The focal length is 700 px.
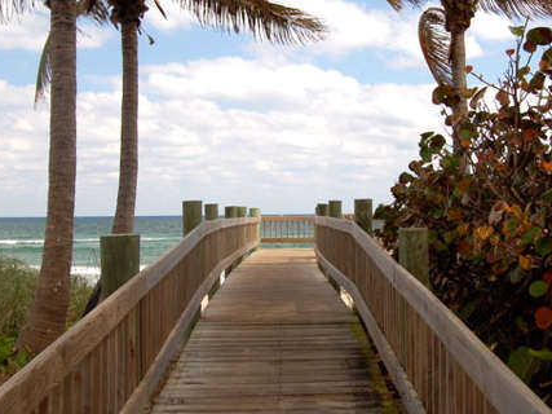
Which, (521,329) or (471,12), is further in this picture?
(471,12)

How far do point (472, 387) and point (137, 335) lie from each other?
2.33 metres

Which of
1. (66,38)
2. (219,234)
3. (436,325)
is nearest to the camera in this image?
(436,325)

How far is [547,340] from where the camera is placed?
3123mm

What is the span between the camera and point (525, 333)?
3211 millimetres

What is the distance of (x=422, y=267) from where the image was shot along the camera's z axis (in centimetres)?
411

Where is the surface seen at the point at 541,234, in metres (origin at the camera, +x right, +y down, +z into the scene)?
(1.12, 0.12, 2.90)

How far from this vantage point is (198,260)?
7373mm

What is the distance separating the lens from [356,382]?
5.21m

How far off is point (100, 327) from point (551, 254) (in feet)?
6.79

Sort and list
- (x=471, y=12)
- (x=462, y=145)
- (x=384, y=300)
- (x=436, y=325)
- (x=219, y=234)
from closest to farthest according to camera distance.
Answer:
(x=436, y=325), (x=462, y=145), (x=384, y=300), (x=219, y=234), (x=471, y=12)

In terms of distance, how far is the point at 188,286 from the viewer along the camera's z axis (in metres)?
6.49

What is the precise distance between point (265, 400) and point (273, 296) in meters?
4.44

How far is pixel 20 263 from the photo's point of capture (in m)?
13.4

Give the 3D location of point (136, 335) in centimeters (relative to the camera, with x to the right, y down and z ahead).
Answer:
(-84, 78, 428)

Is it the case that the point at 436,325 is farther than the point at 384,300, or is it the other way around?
the point at 384,300

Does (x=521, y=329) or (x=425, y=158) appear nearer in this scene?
(x=521, y=329)

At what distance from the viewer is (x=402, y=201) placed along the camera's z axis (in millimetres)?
6301

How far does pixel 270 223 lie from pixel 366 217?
588 inches

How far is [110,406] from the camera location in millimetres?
3605

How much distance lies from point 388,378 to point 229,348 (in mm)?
1659

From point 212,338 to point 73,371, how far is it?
398cm

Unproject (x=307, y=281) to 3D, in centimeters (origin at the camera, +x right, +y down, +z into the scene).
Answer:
(49, 117, 1093)
